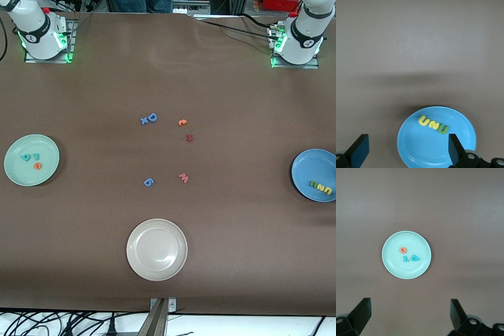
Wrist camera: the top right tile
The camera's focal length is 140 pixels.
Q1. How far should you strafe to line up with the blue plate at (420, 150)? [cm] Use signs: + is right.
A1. 1.7

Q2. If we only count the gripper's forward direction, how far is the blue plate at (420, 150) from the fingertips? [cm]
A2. 18.7

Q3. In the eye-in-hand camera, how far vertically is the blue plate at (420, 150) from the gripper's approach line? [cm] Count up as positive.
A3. -13.0

